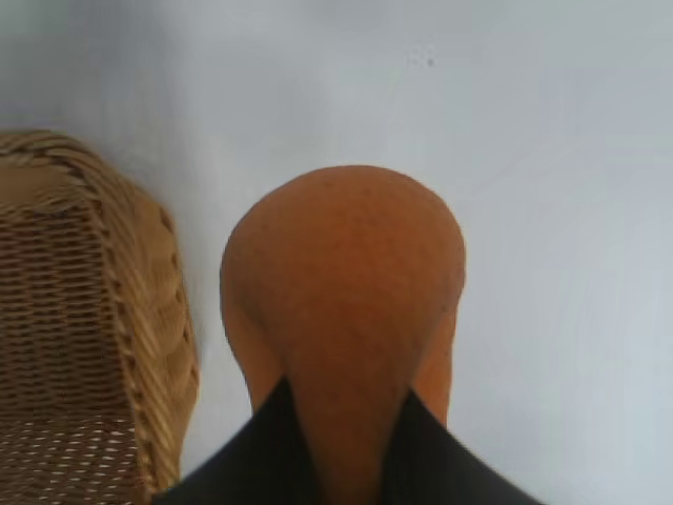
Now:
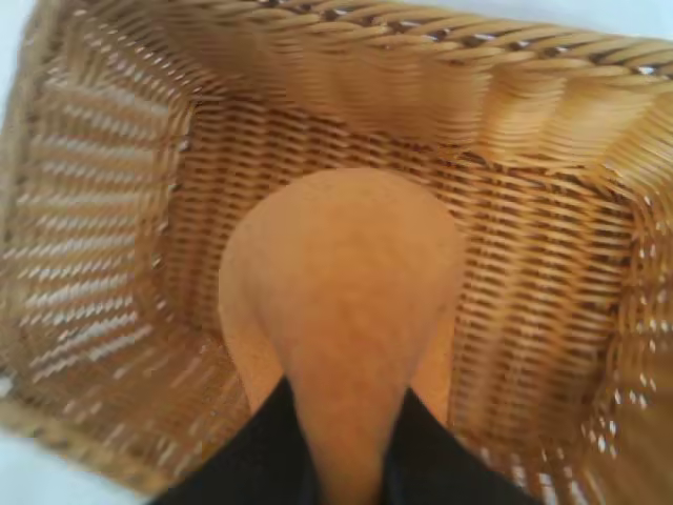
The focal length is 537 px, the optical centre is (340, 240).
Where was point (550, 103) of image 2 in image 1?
out of view
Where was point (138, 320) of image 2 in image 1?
out of view
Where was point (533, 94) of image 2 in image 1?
out of view
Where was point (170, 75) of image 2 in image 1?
out of view
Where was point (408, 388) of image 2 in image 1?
on the gripper
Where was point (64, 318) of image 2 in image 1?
out of view
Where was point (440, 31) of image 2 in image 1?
out of view
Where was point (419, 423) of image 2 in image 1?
on the gripper
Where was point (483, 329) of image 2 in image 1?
[96, 333]
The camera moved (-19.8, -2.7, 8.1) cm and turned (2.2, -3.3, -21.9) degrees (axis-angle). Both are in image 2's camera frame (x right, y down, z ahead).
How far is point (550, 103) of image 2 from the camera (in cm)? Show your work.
Match in image 1: out of view, so can't triangulate
Depth by eye: about 18.3 cm
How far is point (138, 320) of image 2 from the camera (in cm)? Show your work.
Match in image 1: out of view, so can't triangulate
Depth by eye: about 27.4 cm
